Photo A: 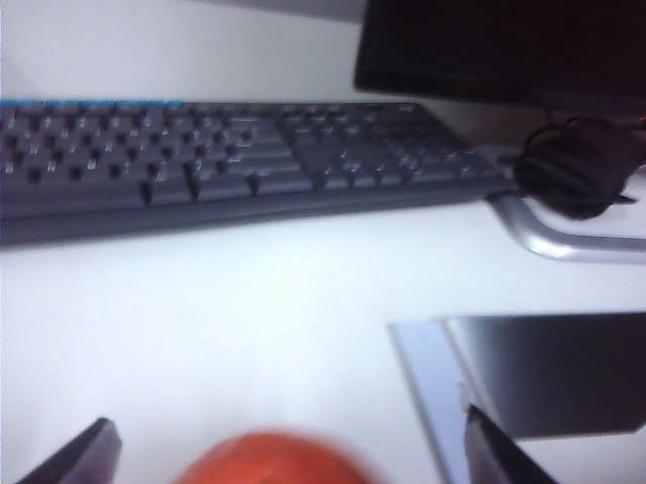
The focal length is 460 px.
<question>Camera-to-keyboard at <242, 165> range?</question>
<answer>~287mm.</answer>
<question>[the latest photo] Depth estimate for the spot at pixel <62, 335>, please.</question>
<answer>~196mm.</answer>
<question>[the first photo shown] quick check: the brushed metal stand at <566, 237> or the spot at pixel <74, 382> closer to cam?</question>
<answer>The spot at pixel <74, 382>.</answer>
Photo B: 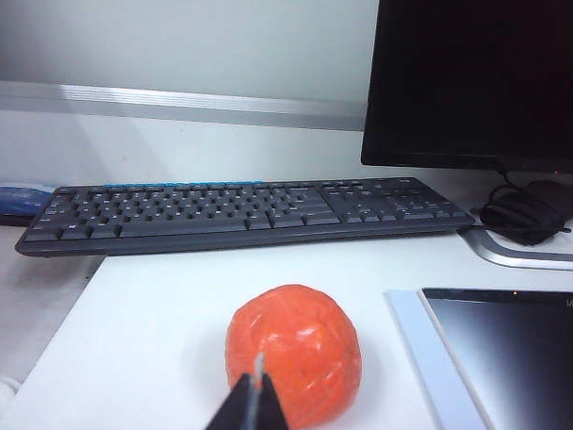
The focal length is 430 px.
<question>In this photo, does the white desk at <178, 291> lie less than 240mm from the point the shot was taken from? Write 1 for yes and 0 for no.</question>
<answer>0</answer>
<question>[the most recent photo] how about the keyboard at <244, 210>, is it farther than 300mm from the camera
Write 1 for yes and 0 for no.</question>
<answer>1</answer>
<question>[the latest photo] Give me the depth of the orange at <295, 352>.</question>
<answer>~212mm.</answer>
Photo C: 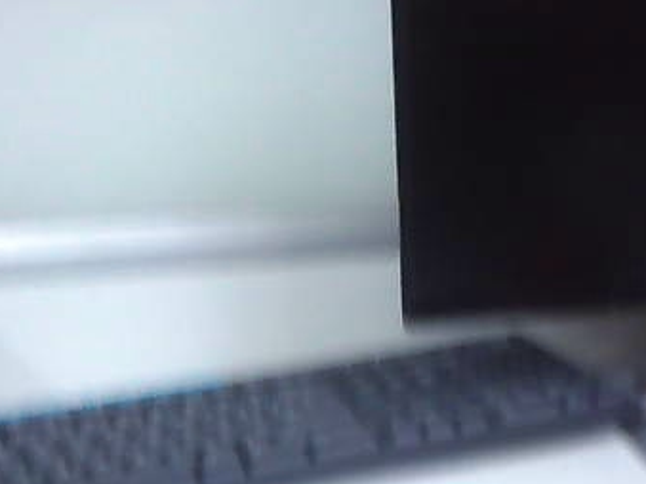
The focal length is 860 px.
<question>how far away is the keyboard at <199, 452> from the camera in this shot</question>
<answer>~450mm.</answer>
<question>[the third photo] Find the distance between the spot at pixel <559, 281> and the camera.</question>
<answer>~450mm.</answer>
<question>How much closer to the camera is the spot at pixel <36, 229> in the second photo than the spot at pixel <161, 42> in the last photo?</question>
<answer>220mm.</answer>
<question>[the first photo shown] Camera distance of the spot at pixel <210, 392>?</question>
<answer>~187mm.</answer>
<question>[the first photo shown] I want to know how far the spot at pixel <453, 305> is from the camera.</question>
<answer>~253mm.</answer>
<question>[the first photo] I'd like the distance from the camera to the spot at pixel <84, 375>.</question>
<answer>~184mm.</answer>
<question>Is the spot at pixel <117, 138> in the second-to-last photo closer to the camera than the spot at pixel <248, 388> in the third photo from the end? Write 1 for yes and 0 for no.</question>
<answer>0</answer>
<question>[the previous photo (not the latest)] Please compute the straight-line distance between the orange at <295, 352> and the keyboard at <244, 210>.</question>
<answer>~254mm.</answer>
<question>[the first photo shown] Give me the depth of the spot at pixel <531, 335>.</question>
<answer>~242mm.</answer>
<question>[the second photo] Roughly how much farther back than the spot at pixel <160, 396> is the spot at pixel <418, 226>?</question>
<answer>~194mm.</answer>
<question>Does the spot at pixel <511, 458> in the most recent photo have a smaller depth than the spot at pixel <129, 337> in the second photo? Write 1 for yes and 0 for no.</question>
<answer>0</answer>
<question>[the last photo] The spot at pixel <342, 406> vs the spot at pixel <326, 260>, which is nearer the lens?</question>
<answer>The spot at pixel <342, 406>.</answer>
